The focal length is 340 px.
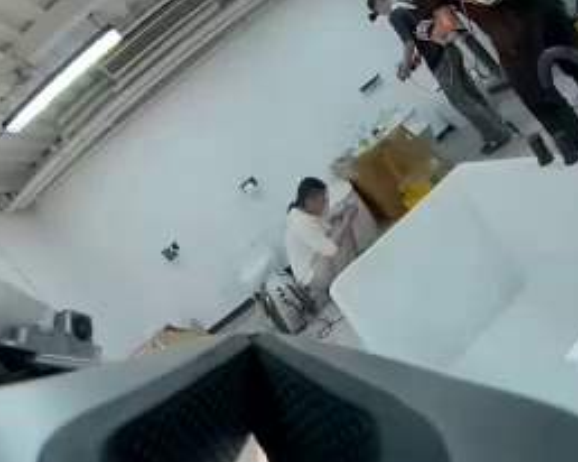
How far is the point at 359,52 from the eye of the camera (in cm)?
319.2

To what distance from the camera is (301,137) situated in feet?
10.878

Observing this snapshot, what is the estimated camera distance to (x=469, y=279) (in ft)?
3.762

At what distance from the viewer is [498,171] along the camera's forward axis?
0.980 m

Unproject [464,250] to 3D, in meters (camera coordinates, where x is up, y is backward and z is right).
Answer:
(-0.080, -1.167, 0.615)

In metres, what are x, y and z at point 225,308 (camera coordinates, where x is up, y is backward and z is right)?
(-0.802, -3.493, -0.640)

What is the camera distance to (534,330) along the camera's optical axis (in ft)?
3.065

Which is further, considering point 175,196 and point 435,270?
point 175,196

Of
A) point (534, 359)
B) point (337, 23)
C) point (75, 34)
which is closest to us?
point (534, 359)

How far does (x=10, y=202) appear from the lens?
2.683 m

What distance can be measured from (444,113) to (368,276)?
2.891m

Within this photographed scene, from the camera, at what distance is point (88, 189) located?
3206 millimetres

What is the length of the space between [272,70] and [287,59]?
0.201 meters

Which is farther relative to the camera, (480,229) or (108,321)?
(108,321)

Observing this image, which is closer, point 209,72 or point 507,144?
point 507,144

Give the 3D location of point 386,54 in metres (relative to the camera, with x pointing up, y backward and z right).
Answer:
(1.776, -3.206, 1.052)

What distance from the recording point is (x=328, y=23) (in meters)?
3.120

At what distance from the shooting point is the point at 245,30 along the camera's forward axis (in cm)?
308.2

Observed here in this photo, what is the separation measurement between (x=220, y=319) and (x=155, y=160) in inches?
69.61

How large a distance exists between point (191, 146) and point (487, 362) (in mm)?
3020

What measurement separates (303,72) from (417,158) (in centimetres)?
160.6

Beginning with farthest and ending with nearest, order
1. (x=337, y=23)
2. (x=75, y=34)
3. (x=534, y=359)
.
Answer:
(x=337, y=23), (x=75, y=34), (x=534, y=359)

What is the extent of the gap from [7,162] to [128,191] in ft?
4.062
